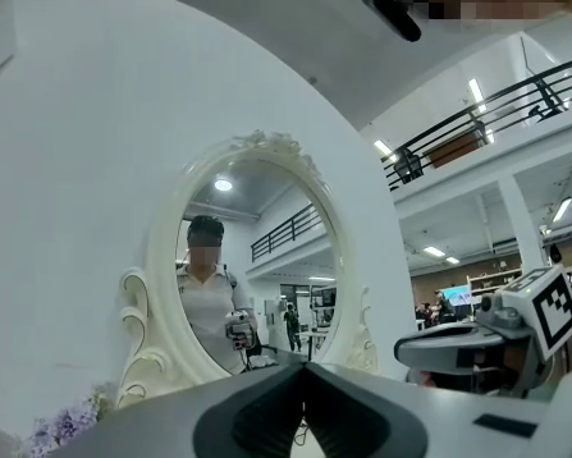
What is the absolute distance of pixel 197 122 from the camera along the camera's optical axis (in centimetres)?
45.7

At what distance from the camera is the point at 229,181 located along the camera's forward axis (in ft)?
1.49

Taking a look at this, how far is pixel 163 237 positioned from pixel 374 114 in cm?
445.3

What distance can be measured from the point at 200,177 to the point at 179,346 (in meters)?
0.32

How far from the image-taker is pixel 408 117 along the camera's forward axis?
10.607 feet

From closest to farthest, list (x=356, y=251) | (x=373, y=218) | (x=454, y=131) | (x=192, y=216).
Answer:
(x=192, y=216)
(x=356, y=251)
(x=373, y=218)
(x=454, y=131)

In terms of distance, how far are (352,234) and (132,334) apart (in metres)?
0.62

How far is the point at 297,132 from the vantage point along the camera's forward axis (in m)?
0.69

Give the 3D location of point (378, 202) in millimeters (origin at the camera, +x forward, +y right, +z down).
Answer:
(924, 461, -144)

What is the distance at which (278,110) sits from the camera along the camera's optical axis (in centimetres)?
67.2

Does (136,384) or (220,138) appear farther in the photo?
(220,138)

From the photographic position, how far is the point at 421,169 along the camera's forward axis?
2.88m

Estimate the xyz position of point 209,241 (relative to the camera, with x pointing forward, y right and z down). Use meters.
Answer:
(0.391, -0.160, 0.022)

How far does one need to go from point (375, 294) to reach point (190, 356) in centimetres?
59.9

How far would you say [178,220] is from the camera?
0.34 meters

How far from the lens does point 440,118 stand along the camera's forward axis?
9.393 feet

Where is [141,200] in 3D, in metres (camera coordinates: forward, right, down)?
(0.315, -0.262, -0.061)

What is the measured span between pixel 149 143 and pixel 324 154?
1.924 ft

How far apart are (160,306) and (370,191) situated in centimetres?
94.7

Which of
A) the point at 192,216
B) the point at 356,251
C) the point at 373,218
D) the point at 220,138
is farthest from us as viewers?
the point at 373,218

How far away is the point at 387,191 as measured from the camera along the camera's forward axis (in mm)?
1099

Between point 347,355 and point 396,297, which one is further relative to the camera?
point 396,297

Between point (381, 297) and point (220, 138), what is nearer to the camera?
point (220, 138)
